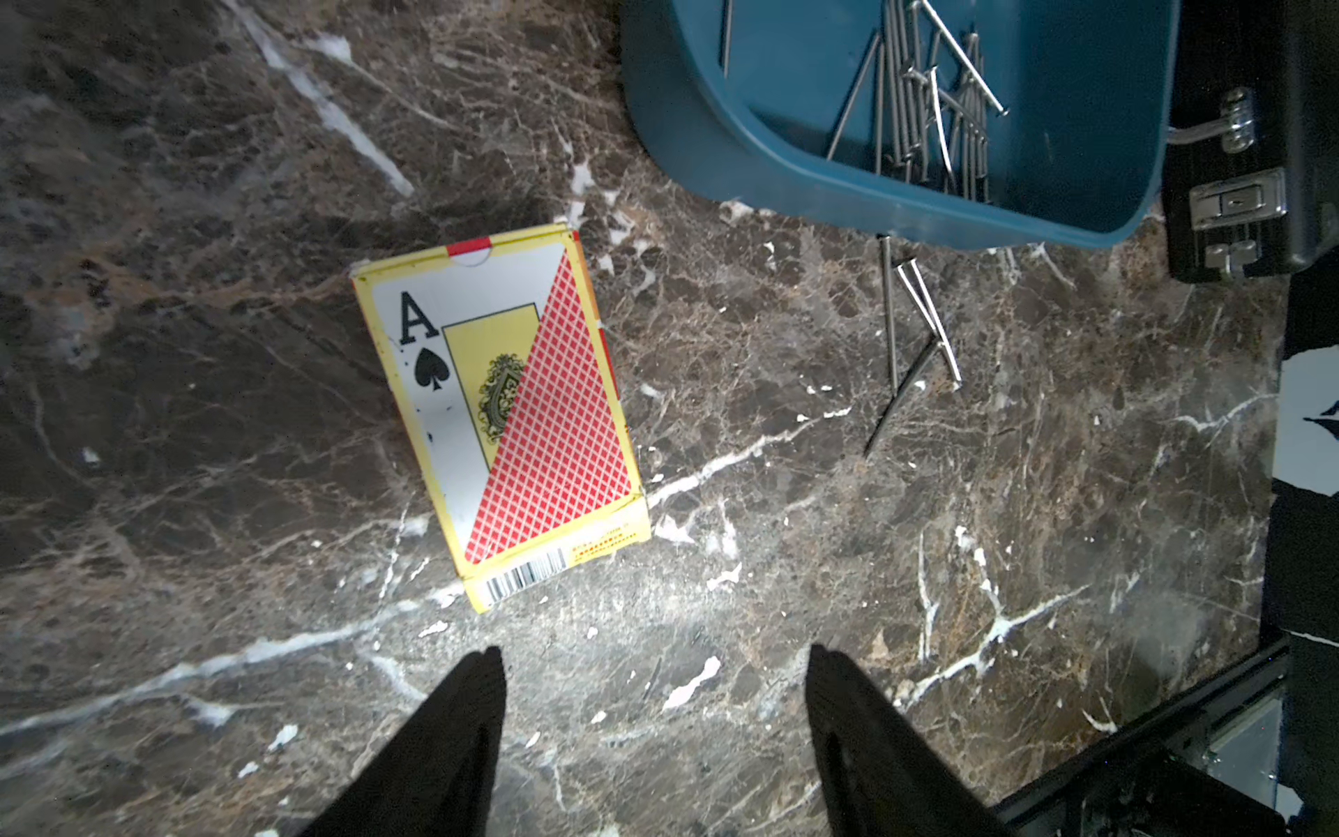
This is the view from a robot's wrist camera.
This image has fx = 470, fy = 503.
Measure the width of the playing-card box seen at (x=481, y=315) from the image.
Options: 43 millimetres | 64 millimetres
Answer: 64 millimetres
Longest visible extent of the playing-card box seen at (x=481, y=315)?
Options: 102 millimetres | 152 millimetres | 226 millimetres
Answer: 102 millimetres
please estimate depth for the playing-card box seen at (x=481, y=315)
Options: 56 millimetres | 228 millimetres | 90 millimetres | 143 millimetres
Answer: 143 millimetres
